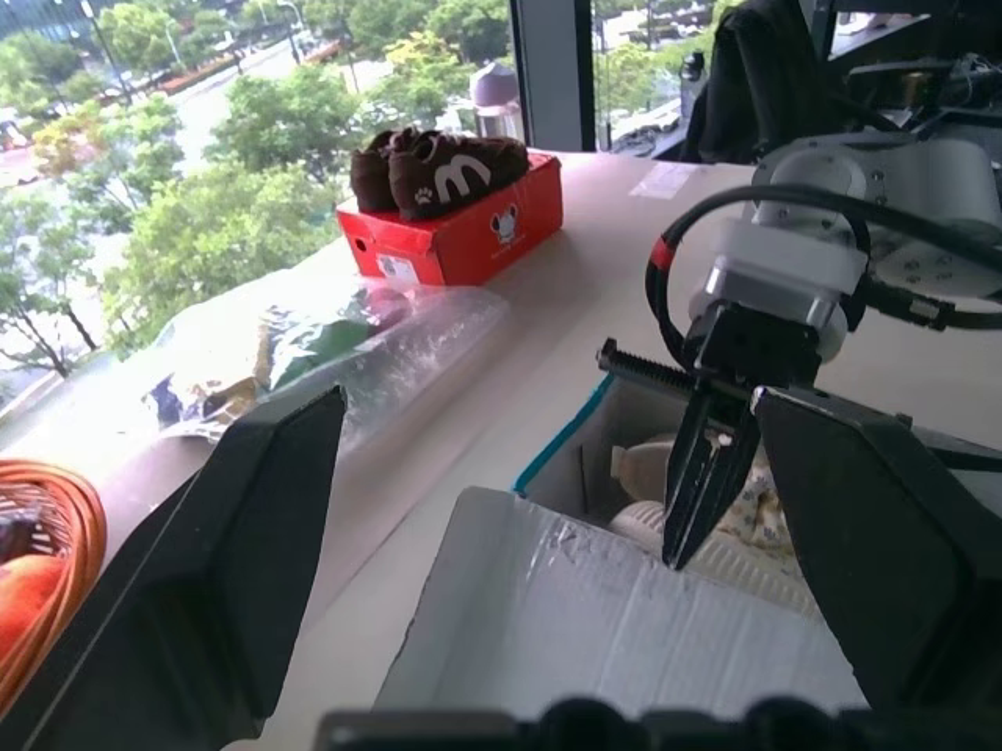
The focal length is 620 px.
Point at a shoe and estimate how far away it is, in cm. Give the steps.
Location: (443, 172)
Opposite edges: (444, 135), (471, 202)
Size in the image = √((471 - 444)² + (202 - 135)²) = 72 px
Physical size ≈ 6.3 cm
Depth = focal length × physical size / size in the image = 620 × 6.3 / 72 = 54.2 cm
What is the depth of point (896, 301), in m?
0.25
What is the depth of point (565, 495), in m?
0.34
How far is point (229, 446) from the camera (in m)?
0.07
